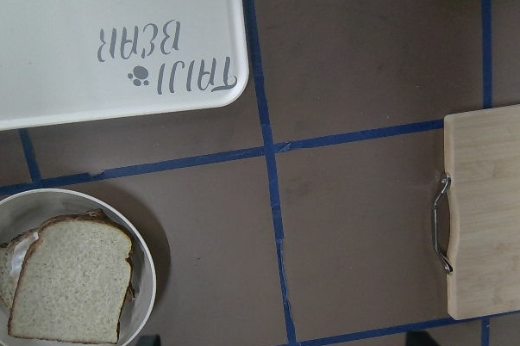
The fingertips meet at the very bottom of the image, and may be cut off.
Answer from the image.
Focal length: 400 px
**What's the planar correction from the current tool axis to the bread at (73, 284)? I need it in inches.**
7.8 inches to the left, 2.4 inches down

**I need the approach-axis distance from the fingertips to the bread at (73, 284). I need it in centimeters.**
about 25.1 centimeters

